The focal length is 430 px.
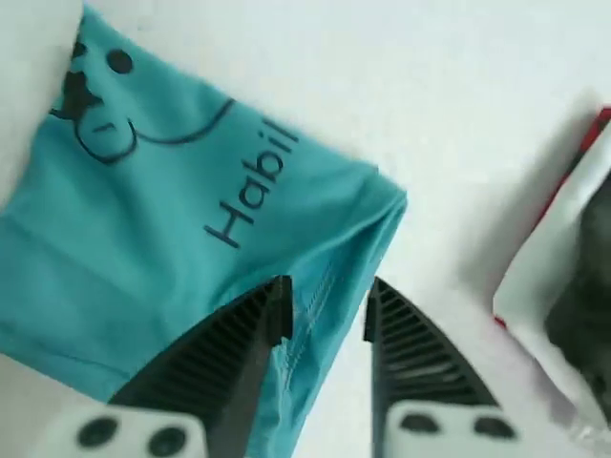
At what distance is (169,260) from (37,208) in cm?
6.5

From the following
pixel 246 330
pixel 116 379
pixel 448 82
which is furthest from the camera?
pixel 448 82

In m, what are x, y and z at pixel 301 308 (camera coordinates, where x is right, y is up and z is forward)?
(-0.007, -0.040, 0.219)

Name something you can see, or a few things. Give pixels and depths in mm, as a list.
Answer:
- teal shirt (192, 211): 214 mm

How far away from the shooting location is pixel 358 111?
0.768 feet

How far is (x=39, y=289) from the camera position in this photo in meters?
0.201

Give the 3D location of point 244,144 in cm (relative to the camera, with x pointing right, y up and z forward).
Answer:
(-3.6, 4.3, 22.0)

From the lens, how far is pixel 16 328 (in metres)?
0.198

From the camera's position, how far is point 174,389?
8.6 cm

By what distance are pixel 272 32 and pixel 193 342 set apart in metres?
0.185

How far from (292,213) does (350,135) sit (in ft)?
0.176

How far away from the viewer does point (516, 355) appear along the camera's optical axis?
0.775 feet

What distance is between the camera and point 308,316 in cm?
21.9

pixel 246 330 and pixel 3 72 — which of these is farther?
pixel 3 72

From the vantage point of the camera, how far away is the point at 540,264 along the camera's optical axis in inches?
8.31

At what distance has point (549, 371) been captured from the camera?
211 mm

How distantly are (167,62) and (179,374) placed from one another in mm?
181
